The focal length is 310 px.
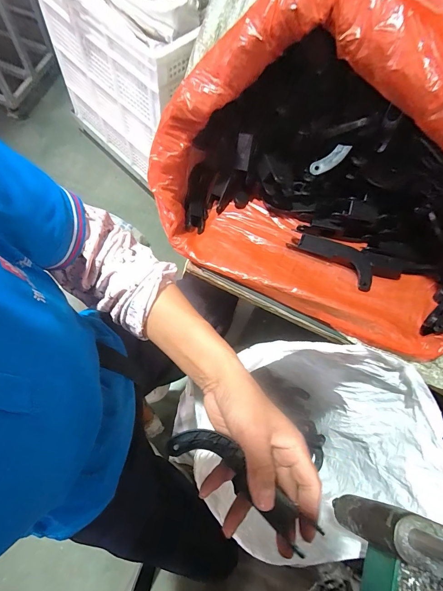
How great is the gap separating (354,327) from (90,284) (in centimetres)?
37.6

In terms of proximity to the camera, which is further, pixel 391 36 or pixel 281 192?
pixel 281 192

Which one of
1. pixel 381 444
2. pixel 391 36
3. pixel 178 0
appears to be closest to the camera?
pixel 391 36

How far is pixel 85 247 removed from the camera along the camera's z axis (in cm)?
31.0

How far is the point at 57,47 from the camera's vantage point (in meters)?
1.087

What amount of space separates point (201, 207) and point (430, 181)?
0.325 metres

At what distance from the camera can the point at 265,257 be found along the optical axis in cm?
53.8

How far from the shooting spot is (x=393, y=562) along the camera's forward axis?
28.2cm

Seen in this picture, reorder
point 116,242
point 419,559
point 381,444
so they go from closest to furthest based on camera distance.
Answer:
1. point 419,559
2. point 116,242
3. point 381,444

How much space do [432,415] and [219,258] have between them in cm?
38.6

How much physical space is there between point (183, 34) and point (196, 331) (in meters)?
0.883

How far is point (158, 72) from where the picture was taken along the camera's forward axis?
0.929 meters

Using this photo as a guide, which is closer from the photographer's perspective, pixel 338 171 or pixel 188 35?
pixel 338 171

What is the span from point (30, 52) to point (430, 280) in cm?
155.1

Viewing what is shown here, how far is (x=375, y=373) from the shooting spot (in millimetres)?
468

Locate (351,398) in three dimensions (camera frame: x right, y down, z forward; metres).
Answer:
(0.229, 0.197, 0.541)

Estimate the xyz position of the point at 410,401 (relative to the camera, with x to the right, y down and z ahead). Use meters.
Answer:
(0.283, 0.172, 0.465)

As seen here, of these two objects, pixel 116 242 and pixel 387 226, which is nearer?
pixel 116 242

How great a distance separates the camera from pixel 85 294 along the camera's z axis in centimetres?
35.7

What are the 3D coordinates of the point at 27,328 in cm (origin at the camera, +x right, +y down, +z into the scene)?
(-15.4, 3.0, 22.6)

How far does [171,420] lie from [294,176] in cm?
94.9

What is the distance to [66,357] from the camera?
0.259 meters

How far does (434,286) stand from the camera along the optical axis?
1.710ft
